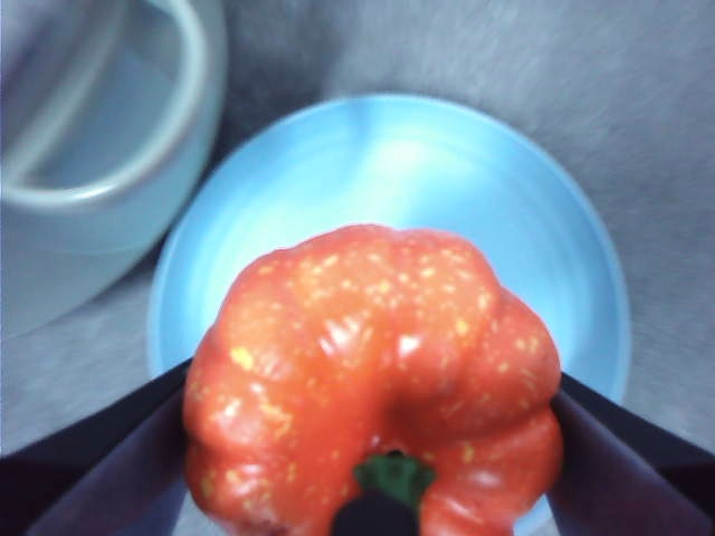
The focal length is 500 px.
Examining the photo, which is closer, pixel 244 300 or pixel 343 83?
pixel 244 300

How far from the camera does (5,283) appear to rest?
0.164 meters

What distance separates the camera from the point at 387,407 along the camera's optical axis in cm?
8.9

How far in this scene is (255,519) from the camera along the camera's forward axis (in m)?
0.085

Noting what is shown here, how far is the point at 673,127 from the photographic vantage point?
0.816 feet

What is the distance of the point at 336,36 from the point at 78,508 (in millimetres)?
239

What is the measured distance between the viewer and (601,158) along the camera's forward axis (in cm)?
24.8

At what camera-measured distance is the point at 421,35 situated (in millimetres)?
258

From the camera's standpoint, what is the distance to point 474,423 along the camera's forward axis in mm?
90

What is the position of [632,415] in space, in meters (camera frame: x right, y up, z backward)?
(0.052, -0.029, -0.098)

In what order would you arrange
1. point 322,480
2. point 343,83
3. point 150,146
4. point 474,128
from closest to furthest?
point 322,480, point 150,146, point 474,128, point 343,83

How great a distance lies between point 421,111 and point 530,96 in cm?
6.3

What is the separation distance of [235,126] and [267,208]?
0.160ft

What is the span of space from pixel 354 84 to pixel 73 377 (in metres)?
0.199

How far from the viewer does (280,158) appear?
234 mm

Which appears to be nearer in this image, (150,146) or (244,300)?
(244,300)

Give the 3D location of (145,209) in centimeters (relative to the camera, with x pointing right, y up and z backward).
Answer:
(-8.5, 2.2, -19.4)
